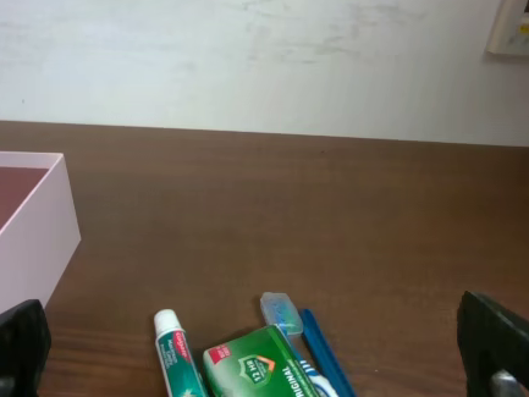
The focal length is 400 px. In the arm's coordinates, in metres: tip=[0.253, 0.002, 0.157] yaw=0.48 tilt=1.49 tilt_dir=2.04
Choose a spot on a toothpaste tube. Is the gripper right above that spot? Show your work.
Toothpaste tube: pixel (181, 373)
Where the gripper would land: below the picture
Error right in the picture ≈ -0.029 m
Error up in the picture ≈ 0.089 m
Picture right, in the arm's axes = (cos(yaw), sin(yaw)) = (cos(0.48), sin(0.48)) = (0.887, 0.462)
Picture up, in the arm's axes = (-sin(yaw), cos(yaw)) = (-0.462, 0.887)
Move = error right × picture right + error up × picture up = -0.029 × (0.887, 0.462) + 0.089 × (-0.462, 0.887) = (-0.067, 0.066) m
New position = tip + move = (0.253, 0.002) + (-0.067, 0.066) = (0.186, 0.068) m
Length of the move = √((-0.067)² + 0.066²) = 0.094 m
Lined up (within 0.02 m)? 0.094 ≥ 0.02, so no
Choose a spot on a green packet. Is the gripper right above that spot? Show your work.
Green packet: pixel (251, 364)
Where the gripper would land: below the picture
Error right in the picture ≈ 0.014 m
Error up in the picture ≈ 0.089 m
Picture right, in the arm's axes = (cos(yaw), sin(yaw)) = (cos(0.48), sin(0.48)) = (0.887, 0.462)
Picture up, in the arm's axes = (-sin(yaw), cos(yaw)) = (-0.462, 0.887)
Move = error right × picture right + error up × picture up = 0.014 × (0.887, 0.462) + 0.089 × (-0.462, 0.887) = (-0.029, 0.085) m
New position = tip + move = (0.253, 0.002) + (-0.029, 0.085) = (0.224, 0.087) m
Length of the move = √((-0.029)² + 0.085²) = 0.090 m
Lined up (within 0.02 m)? 0.090 ≥ 0.02, so no
